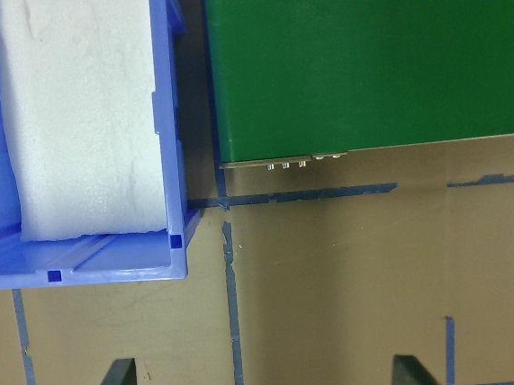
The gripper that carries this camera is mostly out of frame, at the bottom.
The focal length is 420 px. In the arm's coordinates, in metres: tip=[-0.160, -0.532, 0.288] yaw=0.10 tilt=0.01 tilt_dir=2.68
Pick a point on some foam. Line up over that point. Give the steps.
Foam: pixel (75, 63)
Where the gripper would land: (244, 241)
Gap right in the image ≈ -0.158 m
Gap up in the image ≈ 0.181 m
Image right, in the arm's axes = (cos(yaw), sin(yaw)) = (cos(0.10), sin(0.10)) = (0.995, 0.100)
Image up, in the arm's axes = (-sin(yaw), cos(yaw)) = (-0.100, 0.995)
Move = gap right × image right + gap up × image up = -0.158 × (0.995, 0.100) + 0.181 × (-0.100, 0.995) = (-0.175, 0.164) m
New position = tip + move = (-0.160, -0.532) + (-0.175, 0.164) = (-0.335, -0.368) m
Distance to move = √((-0.175)² + 0.164²) = 0.240 m
Lined up to begin with (within 0.02 m)? 0.240 ≥ 0.02, so no
